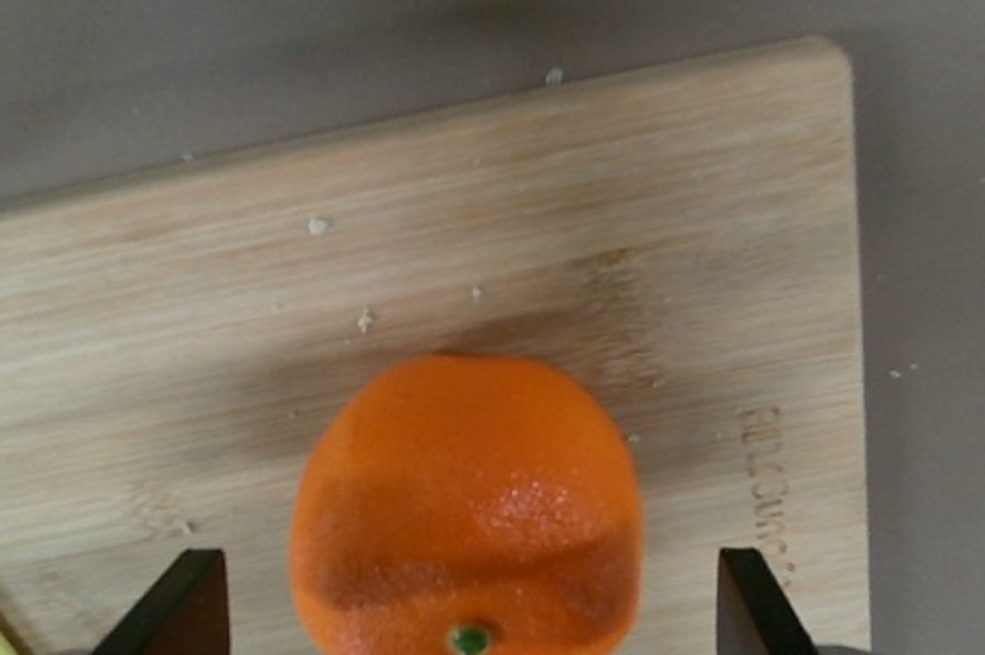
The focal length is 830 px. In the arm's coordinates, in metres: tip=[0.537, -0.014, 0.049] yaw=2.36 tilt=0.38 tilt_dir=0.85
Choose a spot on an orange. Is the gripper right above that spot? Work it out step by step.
Orange: at (465, 553)
Spot straight below the gripper: (475, 566)
Error right in the image ≈ -0.001 m
Error up in the image ≈ 0.016 m
Image right, in the arm's axes = (cos(yaw), sin(yaw)) = (cos(2.36), sin(2.36)) = (-0.710, 0.704)
Image up, in the arm's axes = (-sin(yaw), cos(yaw)) = (-0.704, -0.710)
Move = error right × image right + error up × image up = -0.001 × (-0.710, 0.704) + 0.016 × (-0.704, -0.710) = (-0.011, -0.012) m
Goal = tip + move = (0.537, -0.014) + (-0.011, -0.012) = (0.526, -0.026) m
Length of the move = √((-0.011)² + (-0.012)²) = 0.016 m
Lined up (within 0.02 m)? 0.016 < 0.02, so yes
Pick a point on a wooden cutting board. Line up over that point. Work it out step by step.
Wooden cutting board: at (103, 373)
Spot straight below the gripper: (475, 566)
Error right in the image ≈ -0.085 m
Error up in the image ≈ 0.022 m
Image right, in the arm's axes = (cos(yaw), sin(yaw)) = (cos(2.36), sin(2.36)) = (-0.710, 0.704)
Image up, in the arm's axes = (-sin(yaw), cos(yaw)) = (-0.704, -0.710)
Move = error right × image right + error up × image up = -0.085 × (-0.710, 0.704) + 0.022 × (-0.704, -0.710) = (0.045, -0.075) m
Goal = tip + move = (0.537, -0.014) + (0.045, -0.075) = (0.582, -0.089) m
Length of the move = √(0.045² + (-0.075)²) = 0.087 m
Already lined up (within 0.02 m)? 0.087 ≥ 0.02, so no
